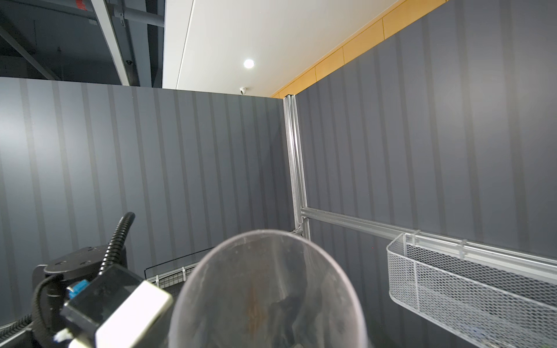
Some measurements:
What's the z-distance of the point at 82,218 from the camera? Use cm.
Around 52.5 cm.
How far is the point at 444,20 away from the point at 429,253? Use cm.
Around 47.4 cm.
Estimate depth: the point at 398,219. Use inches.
Around 20.9 in.
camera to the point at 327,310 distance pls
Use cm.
Around 7.9 cm.
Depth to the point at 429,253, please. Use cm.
Around 45.0 cm.
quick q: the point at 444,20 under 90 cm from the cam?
Yes.
